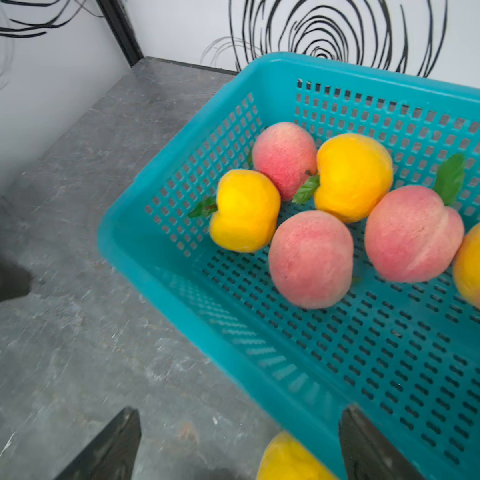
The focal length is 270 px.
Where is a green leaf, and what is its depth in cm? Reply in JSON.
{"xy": [449, 182], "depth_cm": 20.5}
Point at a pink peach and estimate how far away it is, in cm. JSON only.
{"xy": [284, 149], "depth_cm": 26.3}
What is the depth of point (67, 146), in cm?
47.8
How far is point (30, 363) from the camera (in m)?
0.294
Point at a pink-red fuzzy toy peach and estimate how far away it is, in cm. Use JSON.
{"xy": [313, 247], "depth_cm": 21.3}
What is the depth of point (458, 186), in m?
0.203
